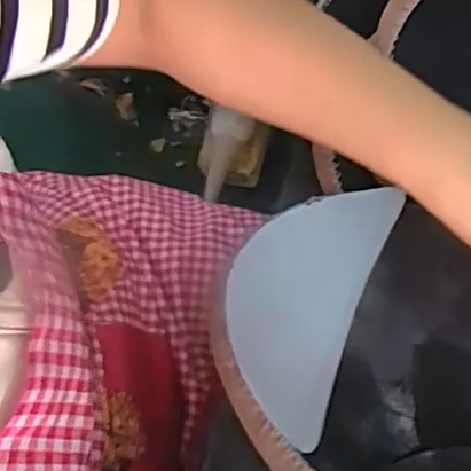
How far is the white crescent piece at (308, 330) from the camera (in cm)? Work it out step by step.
Edges: (385, 186), (292, 447)
Physical size: about 16.6 cm
Size in the image = sqrt((385 - 292)^2 + (447 - 186)^2) = 277 px
Focal length: about 680 px
Depth = focal length * physical size / size in the image = 680 * 16.6 / 277 = 40.8 cm
